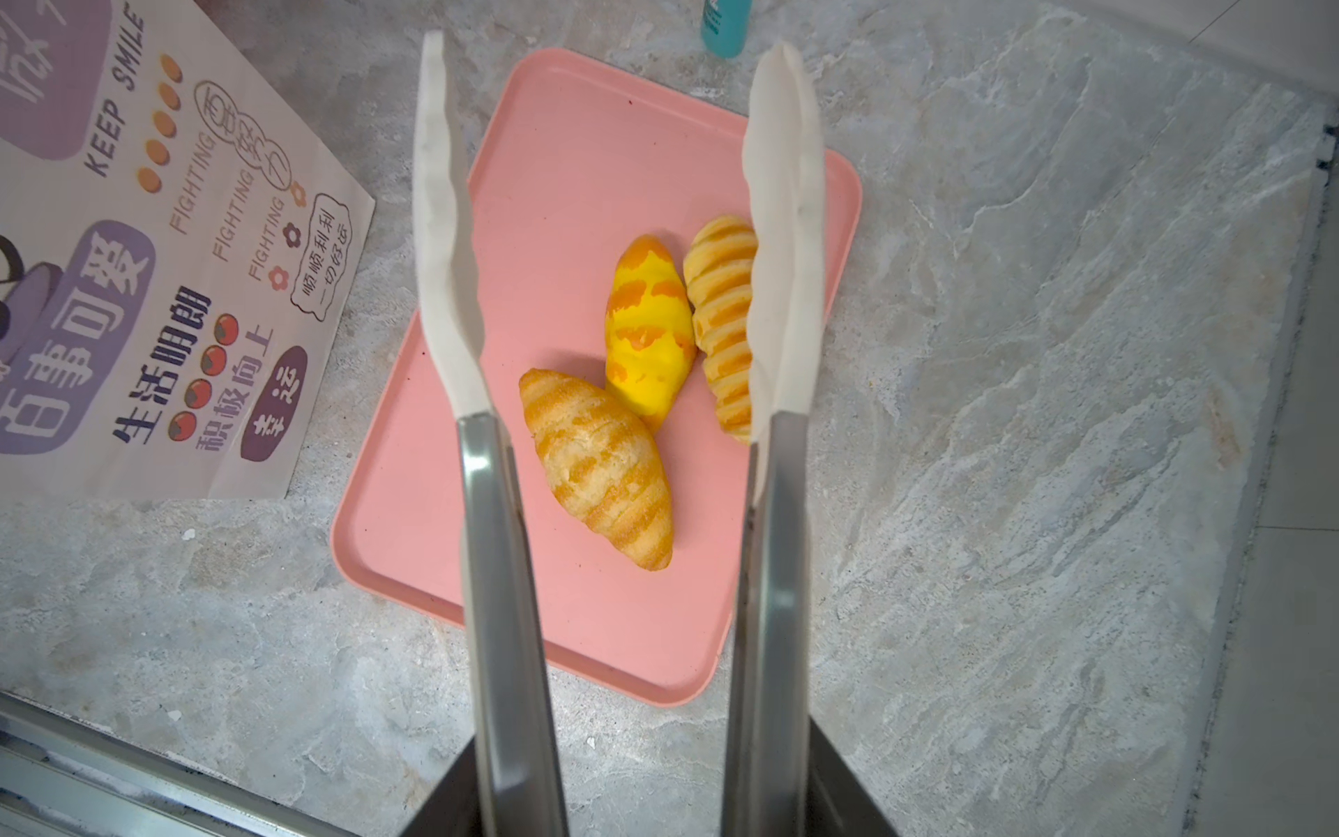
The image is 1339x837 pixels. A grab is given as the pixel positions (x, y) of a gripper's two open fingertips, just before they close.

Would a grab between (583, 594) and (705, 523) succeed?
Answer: No

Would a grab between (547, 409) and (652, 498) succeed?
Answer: No

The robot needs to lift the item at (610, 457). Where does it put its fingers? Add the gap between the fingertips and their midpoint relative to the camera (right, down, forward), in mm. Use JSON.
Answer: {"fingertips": [[539, 496], [669, 433]], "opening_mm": 90, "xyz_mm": [-25, 8, 298]}

